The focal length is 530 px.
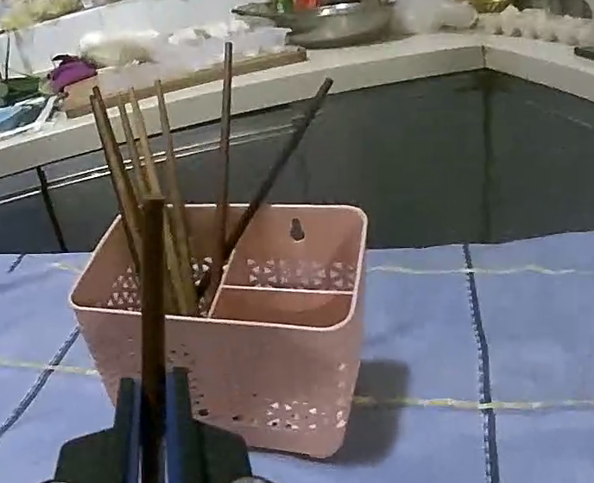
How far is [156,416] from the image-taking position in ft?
0.353

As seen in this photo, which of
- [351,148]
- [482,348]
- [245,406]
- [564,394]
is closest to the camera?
[245,406]

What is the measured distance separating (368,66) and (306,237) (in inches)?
21.06

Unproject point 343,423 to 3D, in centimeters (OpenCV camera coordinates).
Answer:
(3.0, 10.2, 29.1)

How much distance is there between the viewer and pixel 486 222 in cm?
98.5

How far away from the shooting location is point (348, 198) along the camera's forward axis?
2.804ft

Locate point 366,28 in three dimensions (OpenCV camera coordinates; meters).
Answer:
(0.144, -0.383, 0.918)

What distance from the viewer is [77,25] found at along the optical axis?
1052 mm

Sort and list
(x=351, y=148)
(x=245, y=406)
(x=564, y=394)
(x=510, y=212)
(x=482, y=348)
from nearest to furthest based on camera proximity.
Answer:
(x=245, y=406), (x=564, y=394), (x=482, y=348), (x=351, y=148), (x=510, y=212)

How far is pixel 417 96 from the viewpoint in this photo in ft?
2.732

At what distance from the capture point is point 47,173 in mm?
683

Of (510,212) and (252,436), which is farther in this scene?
(510,212)

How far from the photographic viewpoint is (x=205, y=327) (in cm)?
26.3

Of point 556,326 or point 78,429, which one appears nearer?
point 78,429

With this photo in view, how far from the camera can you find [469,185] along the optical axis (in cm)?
93.6

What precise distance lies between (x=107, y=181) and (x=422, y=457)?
586 mm

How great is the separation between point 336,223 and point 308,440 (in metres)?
0.128

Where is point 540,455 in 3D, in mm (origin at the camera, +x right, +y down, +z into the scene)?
(156, 123, 280)

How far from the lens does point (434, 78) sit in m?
0.831

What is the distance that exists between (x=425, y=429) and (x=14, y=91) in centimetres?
102.3

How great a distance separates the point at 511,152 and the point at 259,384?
73.5 centimetres

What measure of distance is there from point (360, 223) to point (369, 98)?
54.5 centimetres

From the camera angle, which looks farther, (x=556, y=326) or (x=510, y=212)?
(x=510, y=212)
